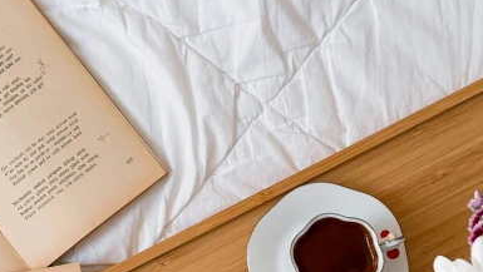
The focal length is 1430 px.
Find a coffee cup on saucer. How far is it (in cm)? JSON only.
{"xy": [340, 256], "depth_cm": 98.0}
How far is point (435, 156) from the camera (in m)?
1.015
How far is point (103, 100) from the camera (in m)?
1.045
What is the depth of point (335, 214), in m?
0.976
